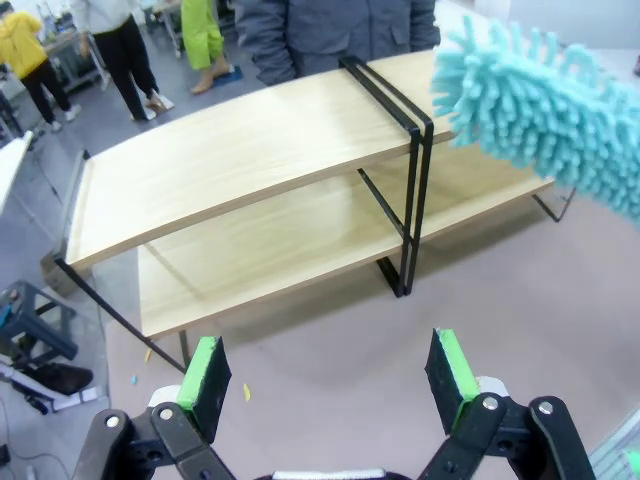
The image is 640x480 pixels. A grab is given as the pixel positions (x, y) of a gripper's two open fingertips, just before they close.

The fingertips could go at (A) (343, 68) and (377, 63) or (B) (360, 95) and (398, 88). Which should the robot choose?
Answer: B

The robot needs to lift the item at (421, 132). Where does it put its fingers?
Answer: [[359, 109], [412, 92]]

